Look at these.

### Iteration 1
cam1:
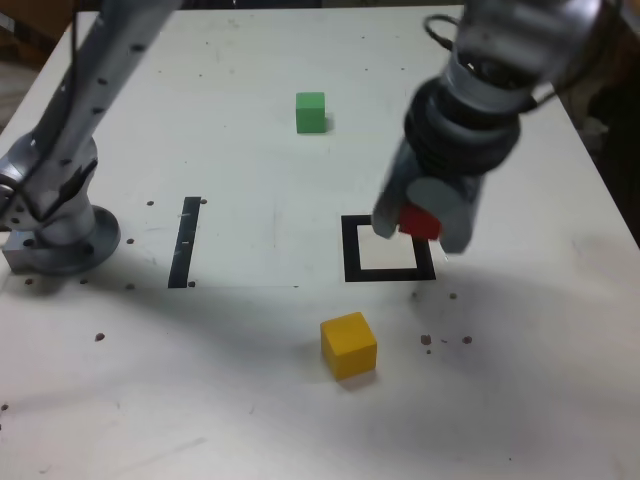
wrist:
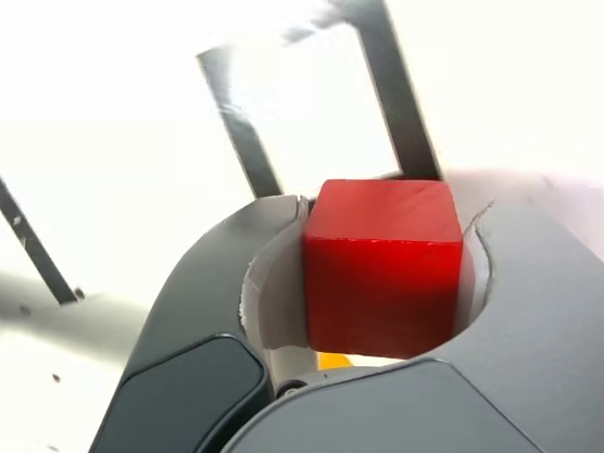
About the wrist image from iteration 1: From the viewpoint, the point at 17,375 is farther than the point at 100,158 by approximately 11.3cm.
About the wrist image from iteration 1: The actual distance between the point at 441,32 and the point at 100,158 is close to 20.0cm.

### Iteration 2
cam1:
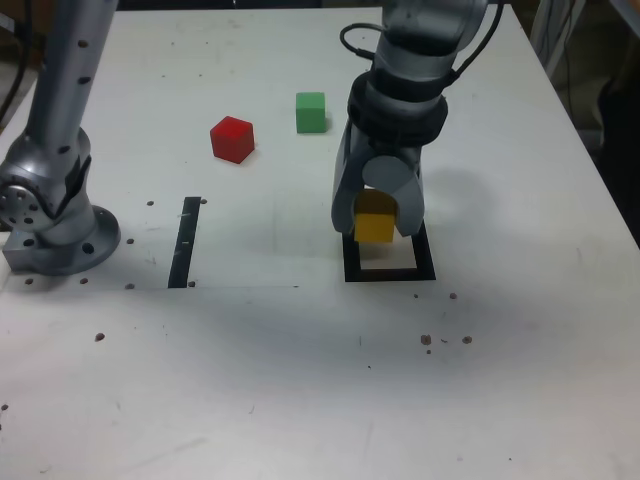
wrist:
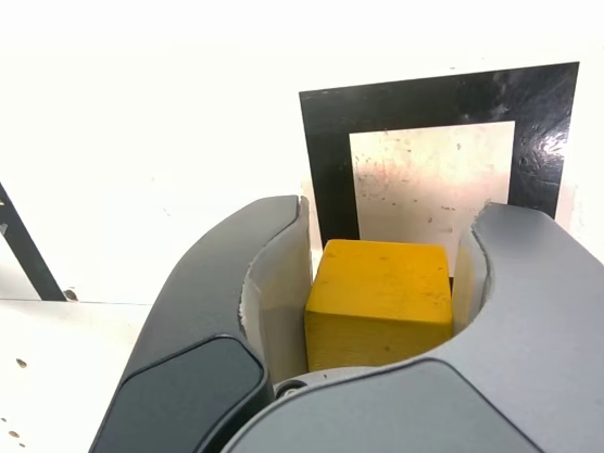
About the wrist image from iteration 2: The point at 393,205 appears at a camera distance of 18.2cm.

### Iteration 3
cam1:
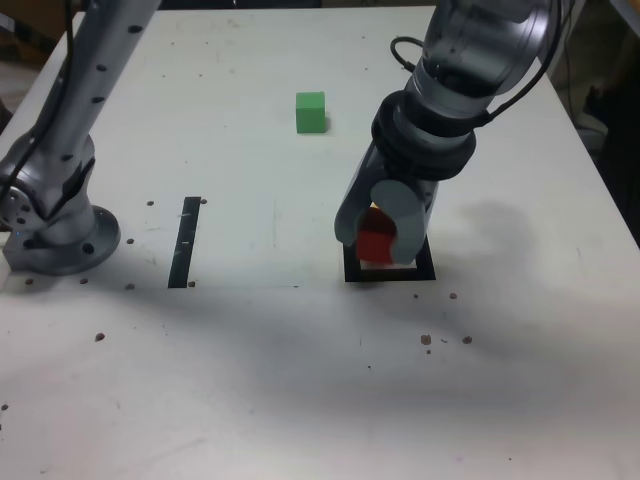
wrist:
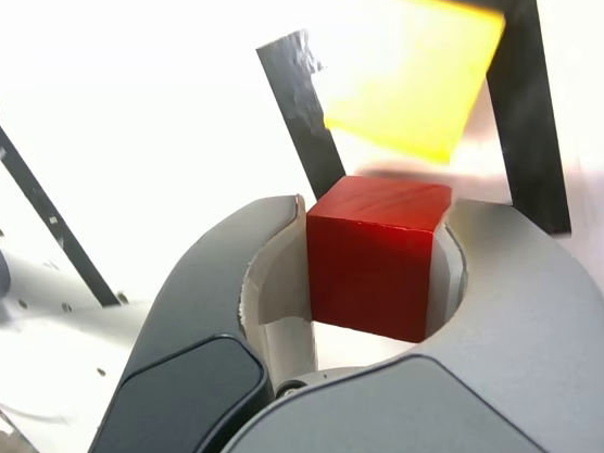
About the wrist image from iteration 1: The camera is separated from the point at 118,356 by 32.0cm.
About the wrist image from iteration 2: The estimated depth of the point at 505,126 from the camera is 15.6cm.
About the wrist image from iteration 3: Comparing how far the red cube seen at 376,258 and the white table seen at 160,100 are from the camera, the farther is the white table.
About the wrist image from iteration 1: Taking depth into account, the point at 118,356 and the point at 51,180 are 13.8cm apart.
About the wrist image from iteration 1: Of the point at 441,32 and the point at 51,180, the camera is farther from the point at 51,180.
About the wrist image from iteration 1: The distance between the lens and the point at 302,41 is 19.9cm.
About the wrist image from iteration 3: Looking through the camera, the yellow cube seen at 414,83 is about 12.2cm away.
